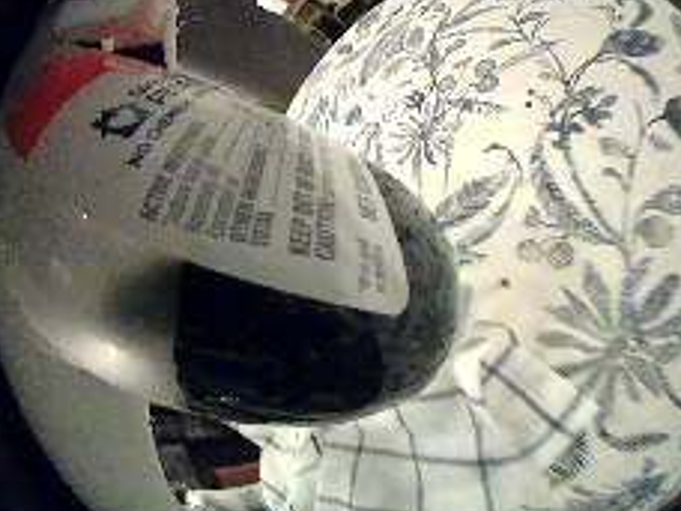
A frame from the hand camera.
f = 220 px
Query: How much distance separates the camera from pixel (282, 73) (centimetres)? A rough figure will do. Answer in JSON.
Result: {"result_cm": 118}
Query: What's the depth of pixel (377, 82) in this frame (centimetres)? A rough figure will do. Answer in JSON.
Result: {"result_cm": 26}
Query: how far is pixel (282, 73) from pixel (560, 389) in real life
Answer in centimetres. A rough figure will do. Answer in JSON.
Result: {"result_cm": 175}
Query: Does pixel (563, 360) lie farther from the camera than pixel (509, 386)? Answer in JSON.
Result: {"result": false}
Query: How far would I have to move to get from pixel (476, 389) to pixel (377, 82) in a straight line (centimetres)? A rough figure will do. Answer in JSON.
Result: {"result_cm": 36}
